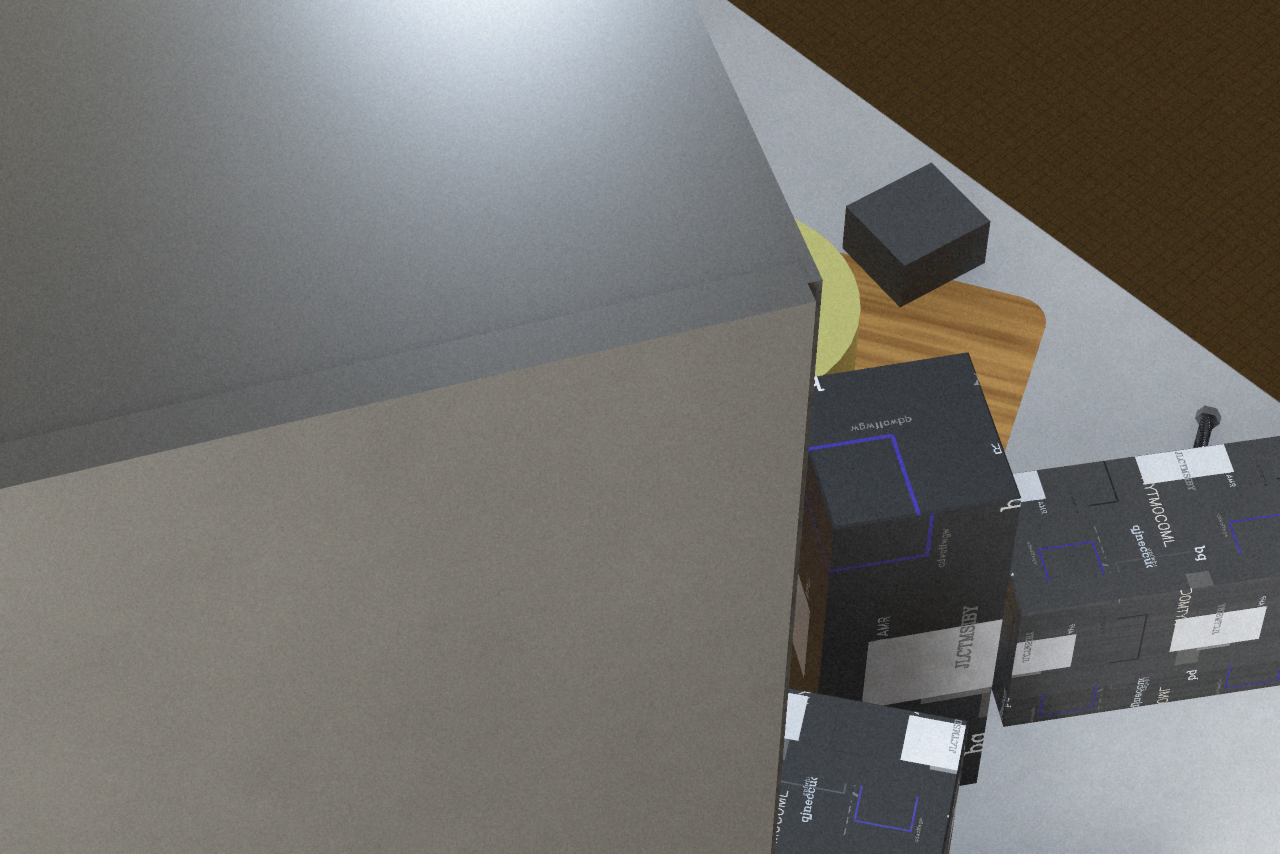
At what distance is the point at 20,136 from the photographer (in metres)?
0.785

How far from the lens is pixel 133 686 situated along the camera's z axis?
786 mm

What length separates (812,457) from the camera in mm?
1327

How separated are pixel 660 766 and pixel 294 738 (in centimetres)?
9.9

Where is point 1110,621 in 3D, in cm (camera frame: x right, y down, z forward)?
(18.4, 7.6, 143.3)

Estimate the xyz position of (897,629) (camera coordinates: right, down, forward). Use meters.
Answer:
(0.096, 0.075, 1.364)

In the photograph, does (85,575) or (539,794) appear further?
(539,794)

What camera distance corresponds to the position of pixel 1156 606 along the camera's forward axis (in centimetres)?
143.1

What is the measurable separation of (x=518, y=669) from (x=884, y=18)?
192.3cm

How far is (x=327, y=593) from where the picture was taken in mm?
782

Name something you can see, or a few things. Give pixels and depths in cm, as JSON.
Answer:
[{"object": "bolt", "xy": [1206, 425], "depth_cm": 157.0}]

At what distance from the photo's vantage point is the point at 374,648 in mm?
802

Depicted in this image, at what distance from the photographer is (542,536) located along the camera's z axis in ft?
2.593

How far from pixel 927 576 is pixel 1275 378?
3.925 feet

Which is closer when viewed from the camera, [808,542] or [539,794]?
[539,794]

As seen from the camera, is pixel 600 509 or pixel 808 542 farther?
pixel 808 542

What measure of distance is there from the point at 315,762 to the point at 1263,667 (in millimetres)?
728

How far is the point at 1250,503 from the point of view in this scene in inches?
57.29
